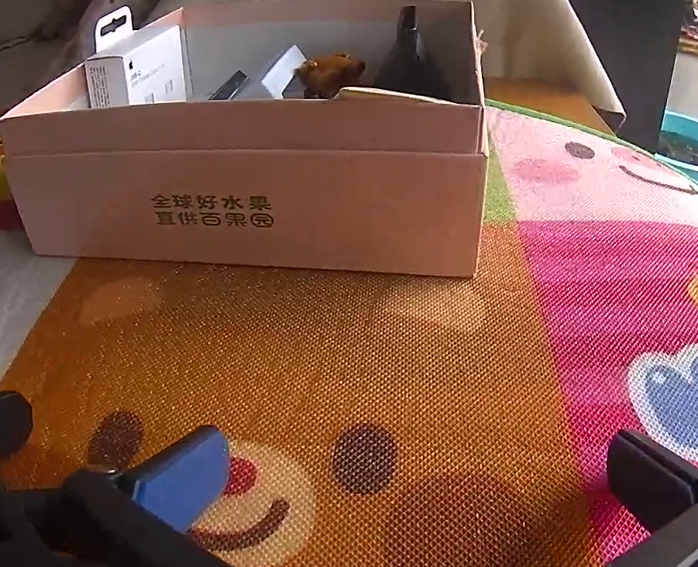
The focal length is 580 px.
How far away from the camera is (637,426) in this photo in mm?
153

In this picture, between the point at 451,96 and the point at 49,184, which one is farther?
the point at 451,96

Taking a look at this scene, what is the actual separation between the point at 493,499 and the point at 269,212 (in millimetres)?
125

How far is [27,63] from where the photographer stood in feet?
2.73

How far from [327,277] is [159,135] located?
8.2 centimetres

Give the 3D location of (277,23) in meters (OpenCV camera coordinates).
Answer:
(-0.046, -0.158, 0.326)

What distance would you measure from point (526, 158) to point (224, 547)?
0.24m

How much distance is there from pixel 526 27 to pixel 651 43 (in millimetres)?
661

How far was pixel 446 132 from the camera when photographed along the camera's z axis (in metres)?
0.18

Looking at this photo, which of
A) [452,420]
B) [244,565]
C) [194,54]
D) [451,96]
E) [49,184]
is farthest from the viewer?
[194,54]

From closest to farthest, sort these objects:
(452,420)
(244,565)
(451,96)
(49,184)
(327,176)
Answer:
(244,565) → (452,420) → (327,176) → (49,184) → (451,96)

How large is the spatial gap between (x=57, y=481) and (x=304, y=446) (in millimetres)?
76

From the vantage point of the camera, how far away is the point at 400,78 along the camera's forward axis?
0.929 ft

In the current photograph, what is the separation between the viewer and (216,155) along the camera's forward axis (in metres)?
0.20

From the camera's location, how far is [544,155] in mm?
289

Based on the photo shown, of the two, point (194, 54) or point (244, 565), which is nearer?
point (244, 565)

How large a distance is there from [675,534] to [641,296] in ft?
0.50

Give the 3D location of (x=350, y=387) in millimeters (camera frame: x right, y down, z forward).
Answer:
(0, 32, 174)

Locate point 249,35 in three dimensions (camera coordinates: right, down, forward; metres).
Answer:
(-0.065, -0.152, 0.331)

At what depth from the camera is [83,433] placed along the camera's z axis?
6.45 inches

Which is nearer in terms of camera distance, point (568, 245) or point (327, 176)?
point (327, 176)

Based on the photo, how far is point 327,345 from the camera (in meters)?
0.19

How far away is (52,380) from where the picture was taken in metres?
0.18
